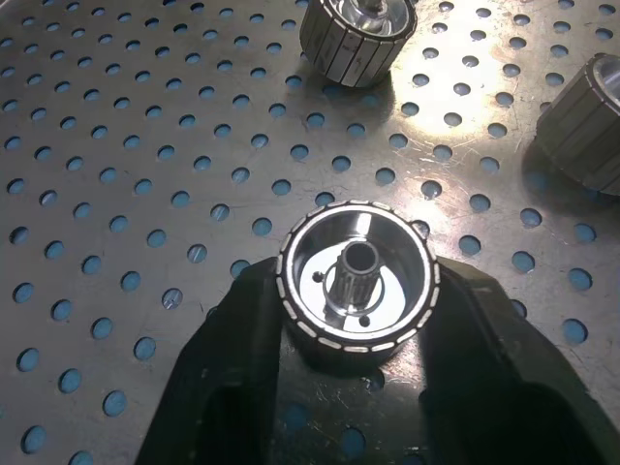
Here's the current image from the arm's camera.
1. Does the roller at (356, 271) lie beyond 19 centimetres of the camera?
Nope.
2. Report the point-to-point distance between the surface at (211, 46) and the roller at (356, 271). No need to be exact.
13 centimetres.
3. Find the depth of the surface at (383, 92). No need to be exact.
15 centimetres.
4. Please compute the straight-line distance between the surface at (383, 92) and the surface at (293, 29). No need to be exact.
5 centimetres.
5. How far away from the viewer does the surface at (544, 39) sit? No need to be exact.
15 centimetres.
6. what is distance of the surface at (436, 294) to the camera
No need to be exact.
9 centimetres.
